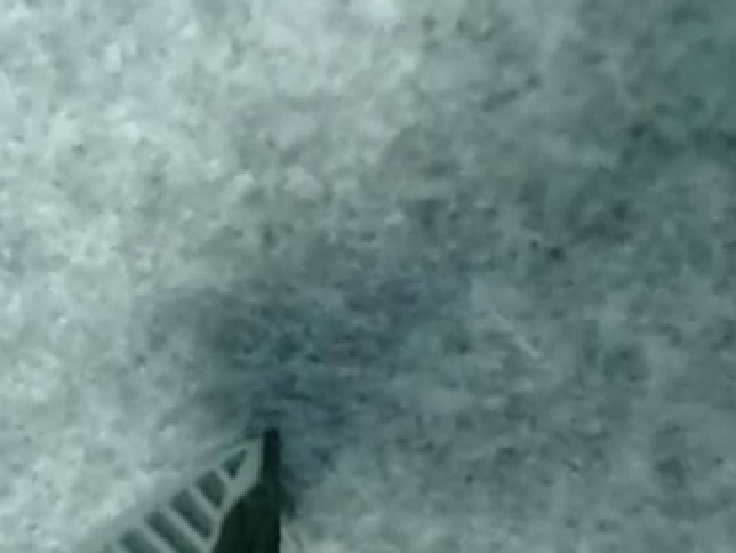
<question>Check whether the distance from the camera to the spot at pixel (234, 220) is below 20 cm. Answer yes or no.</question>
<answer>Yes.</answer>
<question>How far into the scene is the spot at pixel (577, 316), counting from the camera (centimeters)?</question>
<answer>About 12.1 cm.</answer>
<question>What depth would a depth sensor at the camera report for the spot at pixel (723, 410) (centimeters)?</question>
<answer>About 12.4 cm.</answer>
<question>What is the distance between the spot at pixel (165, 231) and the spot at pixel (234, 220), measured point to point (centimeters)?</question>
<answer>About 0.8 cm.</answer>
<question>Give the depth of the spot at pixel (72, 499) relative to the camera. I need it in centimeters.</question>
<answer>About 13.3 cm.</answer>
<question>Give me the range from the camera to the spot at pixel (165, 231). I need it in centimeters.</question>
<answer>About 12.0 cm.</answer>
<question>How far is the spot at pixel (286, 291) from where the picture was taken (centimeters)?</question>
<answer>About 12.2 cm.</answer>
